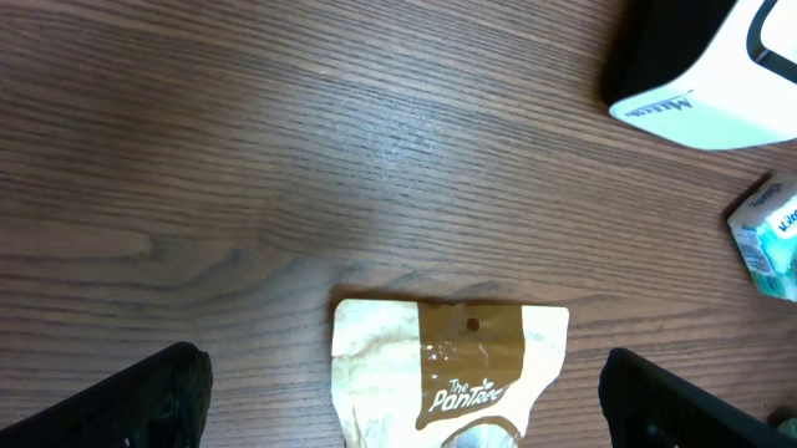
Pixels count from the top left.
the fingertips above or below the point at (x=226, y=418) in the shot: above
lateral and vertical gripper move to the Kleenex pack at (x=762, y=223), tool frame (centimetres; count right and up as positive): (23.0, -3.8)
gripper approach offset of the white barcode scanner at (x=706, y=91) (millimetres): 115
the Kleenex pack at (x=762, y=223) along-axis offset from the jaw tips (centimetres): 15.8
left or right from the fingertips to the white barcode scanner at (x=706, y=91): right
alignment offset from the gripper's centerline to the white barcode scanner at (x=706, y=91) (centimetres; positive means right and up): (13.7, 4.7)
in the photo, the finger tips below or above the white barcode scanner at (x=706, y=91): below
